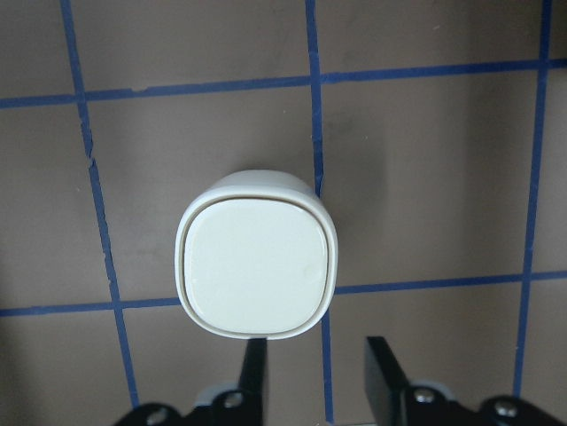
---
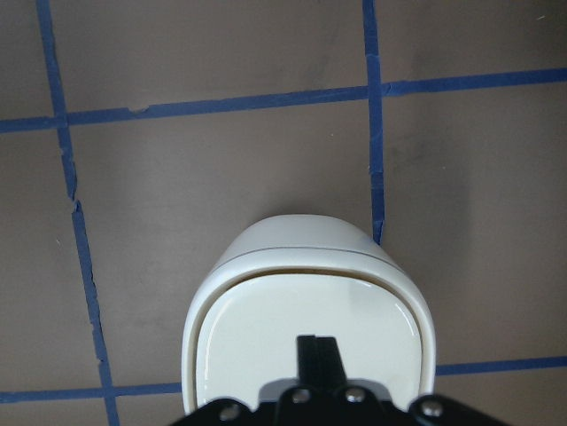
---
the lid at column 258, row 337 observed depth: 20.2 centimeters.
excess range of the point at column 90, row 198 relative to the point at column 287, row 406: 21.8 centimeters.
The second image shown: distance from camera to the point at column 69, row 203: 32.9 centimeters.
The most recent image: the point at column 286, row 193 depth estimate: 32.4 centimeters.
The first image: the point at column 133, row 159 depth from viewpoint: 43.7 centimeters.
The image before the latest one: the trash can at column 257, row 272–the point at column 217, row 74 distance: 21.3 centimeters.
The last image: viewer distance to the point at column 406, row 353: 20.4 centimeters.
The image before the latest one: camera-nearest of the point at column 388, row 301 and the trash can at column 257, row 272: The trash can at column 257, row 272.
